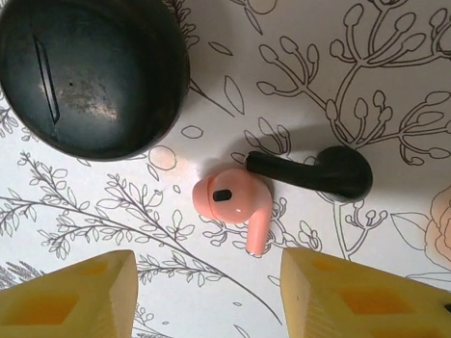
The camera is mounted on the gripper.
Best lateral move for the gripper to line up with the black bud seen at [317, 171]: right.
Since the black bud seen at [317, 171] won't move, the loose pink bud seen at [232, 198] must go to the right in the image to meet it.
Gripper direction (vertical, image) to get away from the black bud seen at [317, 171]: down.
